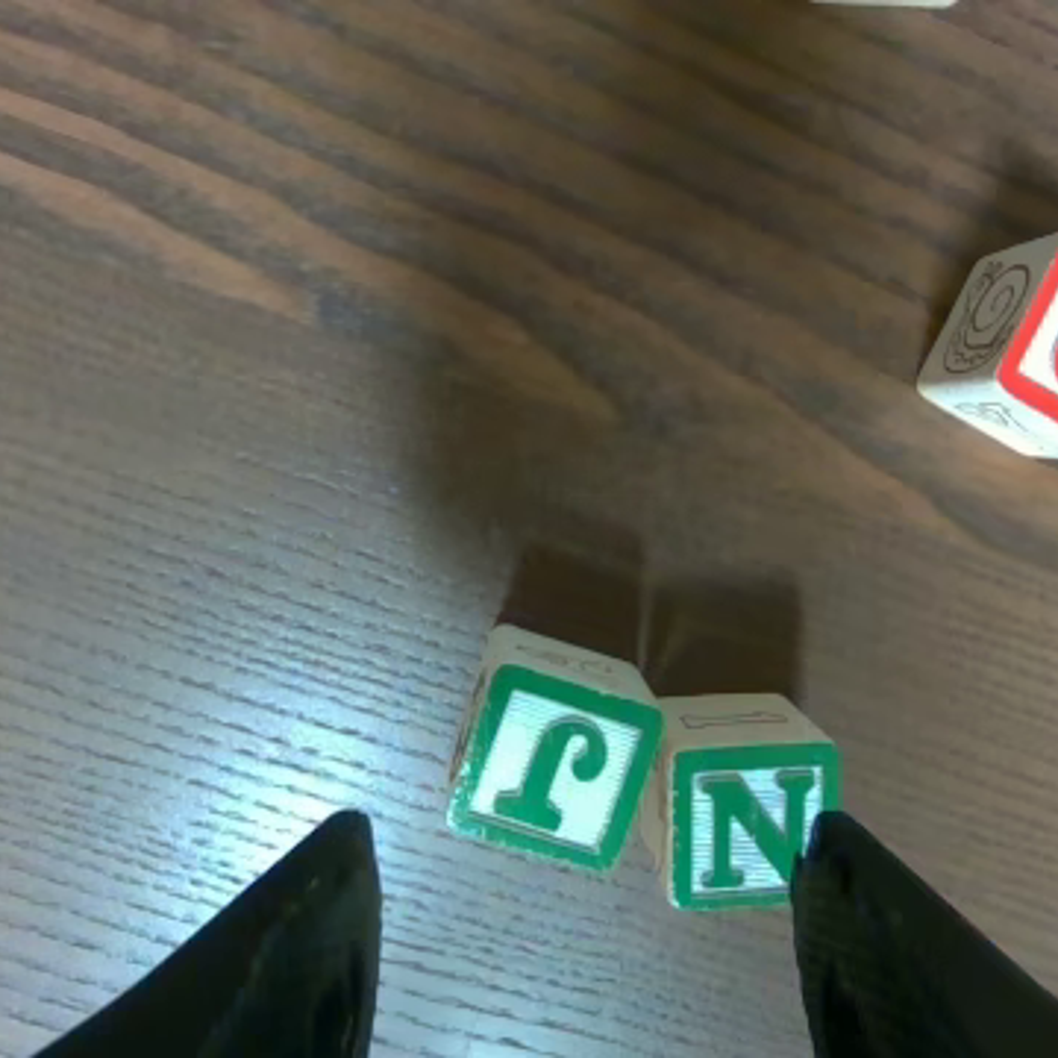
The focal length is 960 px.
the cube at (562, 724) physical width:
3.1 cm
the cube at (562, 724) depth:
15.7 cm
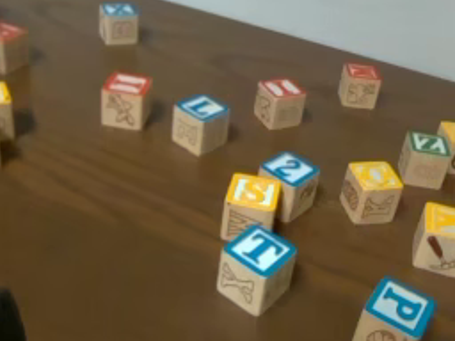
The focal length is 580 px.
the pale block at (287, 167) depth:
37.3 cm
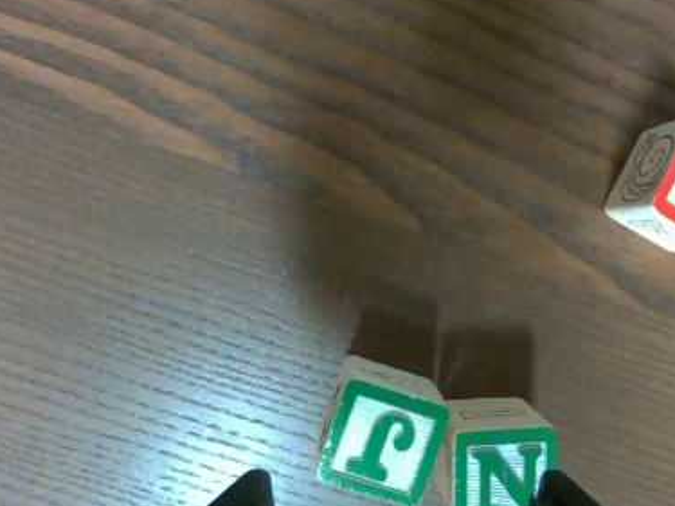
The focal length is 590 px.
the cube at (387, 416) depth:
15.7 cm
